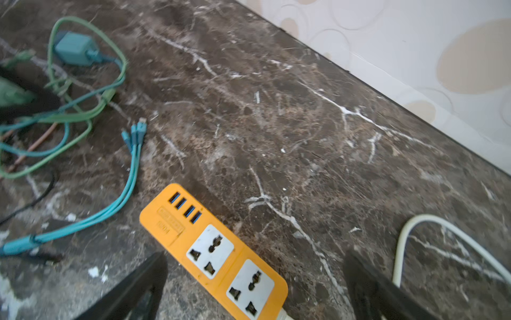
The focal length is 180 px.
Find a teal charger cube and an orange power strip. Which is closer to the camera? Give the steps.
Teal charger cube: pixel (73, 46), depth: about 27.2 cm
Orange power strip: pixel (247, 287), depth: about 16.6 cm
Comparison: 16.6 < 27.2
Answer: orange power strip
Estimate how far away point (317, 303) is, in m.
0.193
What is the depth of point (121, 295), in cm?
6.6
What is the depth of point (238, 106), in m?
0.297
